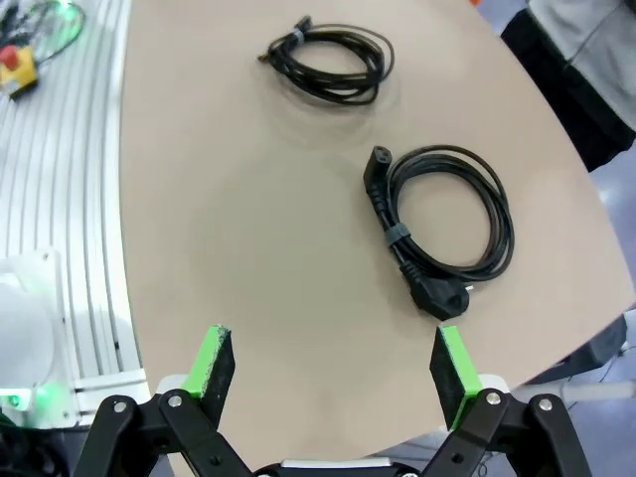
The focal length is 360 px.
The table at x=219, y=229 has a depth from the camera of 30.5 centimetres.
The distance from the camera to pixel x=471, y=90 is 42.3 centimetres.
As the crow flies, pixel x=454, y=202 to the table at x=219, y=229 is 23.4 centimetres.
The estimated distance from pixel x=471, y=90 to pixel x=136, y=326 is 47.6 centimetres.
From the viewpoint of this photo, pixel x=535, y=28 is 56.2 centimetres away.
